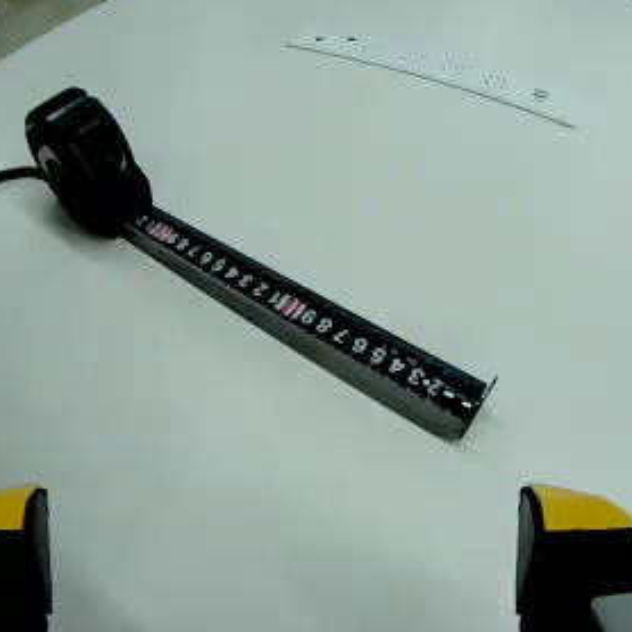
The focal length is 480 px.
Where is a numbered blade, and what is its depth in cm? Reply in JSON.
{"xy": [387, 367], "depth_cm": 20.7}
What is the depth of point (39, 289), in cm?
27.4
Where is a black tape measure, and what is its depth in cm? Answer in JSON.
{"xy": [76, 137], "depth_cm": 25.6}
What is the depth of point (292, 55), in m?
0.45
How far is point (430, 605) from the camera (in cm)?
14.9
